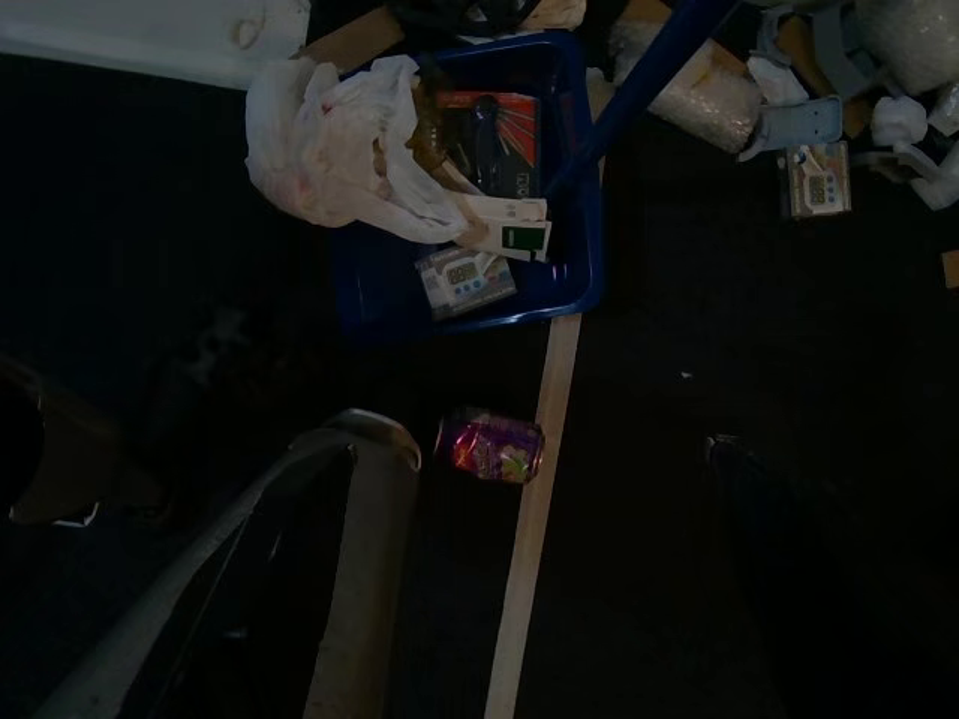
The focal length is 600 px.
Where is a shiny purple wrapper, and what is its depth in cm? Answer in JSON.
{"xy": [492, 445], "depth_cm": 58.4}
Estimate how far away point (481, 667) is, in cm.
64.6
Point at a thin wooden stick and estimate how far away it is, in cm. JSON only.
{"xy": [531, 510], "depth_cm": 63.8}
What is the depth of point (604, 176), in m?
0.629
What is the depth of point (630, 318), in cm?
63.1
